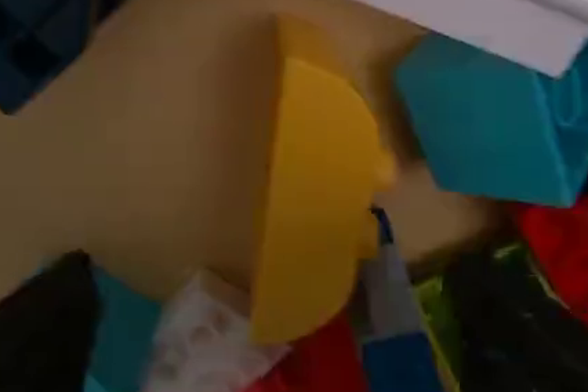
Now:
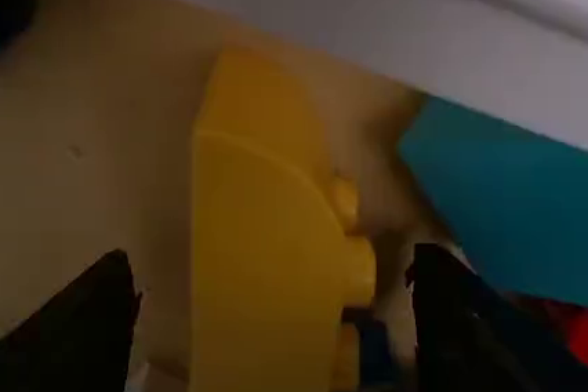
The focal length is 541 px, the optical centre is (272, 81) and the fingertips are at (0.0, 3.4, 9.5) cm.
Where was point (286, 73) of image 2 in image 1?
[315, 30]
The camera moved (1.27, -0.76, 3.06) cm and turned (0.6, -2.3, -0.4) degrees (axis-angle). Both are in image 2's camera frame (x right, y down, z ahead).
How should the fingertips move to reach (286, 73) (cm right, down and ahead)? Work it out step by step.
Same point in image 1: (315, 30)
Lens distortion: small
With the camera's turn undone = (315, 30) rotated by (-0.6, 2.3, 0.4) degrees = (337, 36)
Shift in x = 337 - 286 = 51 px
Pixels from centre = 337 - 272 = 65 px
Depth = (focal length × move right - pixels from centre × move ahead) / shift = (541 × 1.27 - 65 × 3.06) / 51 = (687.07 - 198.9) / 51 = 488.17 / 51 = 9.6 cm
Right of the camera = (x - centre x) × depth / focal length = (286 - 272) × 9.6 / 541 = 0.2 cm
Down from the camera = (y - centre y) × depth / focal length = (73 - 81) × 9.6 / 541 = -0.1 cm
From the fingertips = (right, down, depth) - fingertips = (0.2, -0.1, 9.6) - (0.0, 3.4, 9.5) = (0.2, -3.5, 0.1) cm
Between the fingers? no
